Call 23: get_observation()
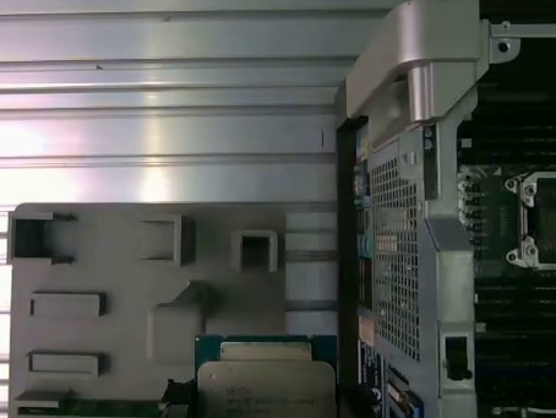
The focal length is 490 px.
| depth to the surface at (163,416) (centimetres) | 12.3 |
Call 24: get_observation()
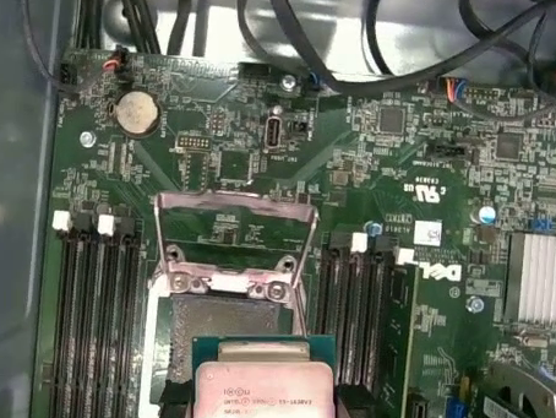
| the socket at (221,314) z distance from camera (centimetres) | 23.1 |
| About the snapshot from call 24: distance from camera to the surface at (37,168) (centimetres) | 21.8 |
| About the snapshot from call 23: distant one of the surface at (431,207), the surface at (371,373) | surface at (371,373) |
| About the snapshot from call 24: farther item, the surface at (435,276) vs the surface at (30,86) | surface at (435,276) |
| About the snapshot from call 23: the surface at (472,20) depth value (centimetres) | 23.4 |
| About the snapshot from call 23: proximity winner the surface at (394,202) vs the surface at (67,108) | surface at (394,202) |
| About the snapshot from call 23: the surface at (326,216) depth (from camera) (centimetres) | 39.6 |
